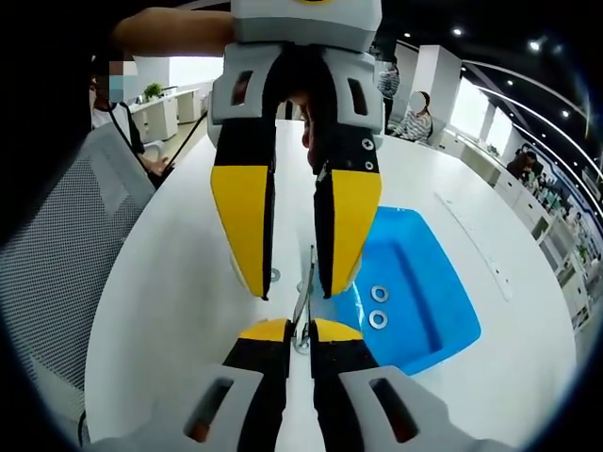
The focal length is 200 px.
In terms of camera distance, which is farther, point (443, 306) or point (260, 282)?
point (443, 306)

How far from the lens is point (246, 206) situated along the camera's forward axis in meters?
0.066

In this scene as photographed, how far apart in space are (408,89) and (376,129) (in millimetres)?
4756

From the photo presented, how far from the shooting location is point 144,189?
252 mm

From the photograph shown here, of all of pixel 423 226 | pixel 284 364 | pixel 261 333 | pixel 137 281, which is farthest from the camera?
pixel 423 226

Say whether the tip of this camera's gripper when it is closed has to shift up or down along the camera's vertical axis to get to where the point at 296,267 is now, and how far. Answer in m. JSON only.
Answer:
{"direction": "up", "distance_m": 0.023}

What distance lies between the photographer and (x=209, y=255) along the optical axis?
0.199 meters

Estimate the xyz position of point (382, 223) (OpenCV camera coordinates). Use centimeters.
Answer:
(9.5, -0.8, 22.1)

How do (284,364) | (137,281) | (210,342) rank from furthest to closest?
(137,281)
(210,342)
(284,364)

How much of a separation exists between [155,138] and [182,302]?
3623 mm

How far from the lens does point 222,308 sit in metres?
0.160

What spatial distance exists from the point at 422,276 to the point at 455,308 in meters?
0.060

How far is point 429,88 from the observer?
2522mm

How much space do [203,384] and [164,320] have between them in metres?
0.138

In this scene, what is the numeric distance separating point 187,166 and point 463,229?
0.569 meters

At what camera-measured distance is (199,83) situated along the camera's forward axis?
2979 millimetres

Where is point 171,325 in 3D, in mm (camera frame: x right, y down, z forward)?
(-118, 86, 136)

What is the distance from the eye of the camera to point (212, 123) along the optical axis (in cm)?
6.9

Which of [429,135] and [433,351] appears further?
[429,135]

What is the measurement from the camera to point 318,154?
80 millimetres

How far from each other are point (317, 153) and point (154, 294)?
7.74 inches

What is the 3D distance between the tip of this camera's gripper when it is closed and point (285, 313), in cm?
4.6

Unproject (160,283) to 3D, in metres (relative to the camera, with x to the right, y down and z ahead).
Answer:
(-0.146, 0.055, 0.162)

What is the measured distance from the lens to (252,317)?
158mm

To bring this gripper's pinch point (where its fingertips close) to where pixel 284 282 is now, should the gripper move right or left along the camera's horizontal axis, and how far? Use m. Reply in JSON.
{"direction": "left", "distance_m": 0.022}

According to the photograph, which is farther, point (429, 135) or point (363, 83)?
point (429, 135)

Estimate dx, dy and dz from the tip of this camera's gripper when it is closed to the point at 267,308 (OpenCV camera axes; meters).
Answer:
(-0.036, 0.008, 0.042)
